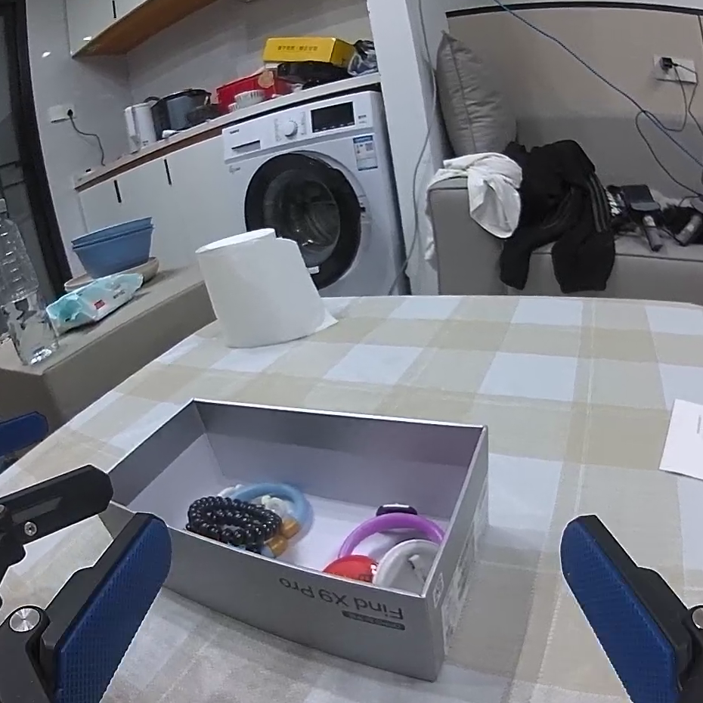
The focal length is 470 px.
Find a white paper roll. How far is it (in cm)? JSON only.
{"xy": [264, 297], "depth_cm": 49.6}
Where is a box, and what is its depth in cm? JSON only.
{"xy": [353, 464], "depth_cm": 24.8}
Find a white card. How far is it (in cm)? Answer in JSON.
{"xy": [697, 450], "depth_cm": 24.4}
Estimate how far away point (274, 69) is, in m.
1.402
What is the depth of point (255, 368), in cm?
46.3
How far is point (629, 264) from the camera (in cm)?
94.9
